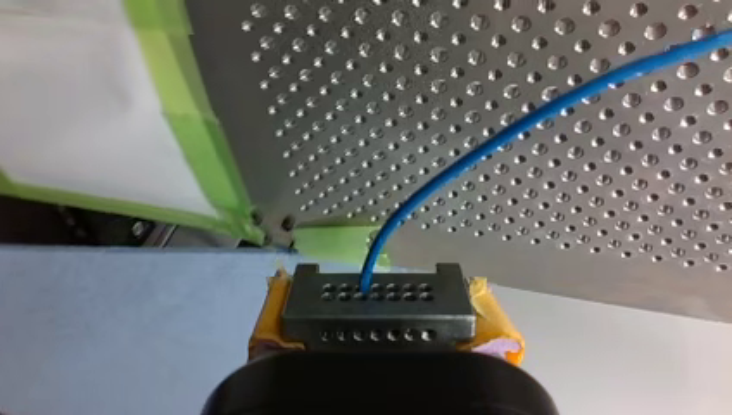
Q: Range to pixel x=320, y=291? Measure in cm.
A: 11.7 cm
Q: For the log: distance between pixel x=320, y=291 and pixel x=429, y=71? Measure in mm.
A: 203 mm
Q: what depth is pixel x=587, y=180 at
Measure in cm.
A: 31.9 cm
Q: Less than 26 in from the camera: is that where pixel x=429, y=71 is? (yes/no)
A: Yes
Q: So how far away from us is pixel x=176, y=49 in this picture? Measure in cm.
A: 32.8 cm
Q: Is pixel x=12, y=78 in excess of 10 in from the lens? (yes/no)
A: Yes
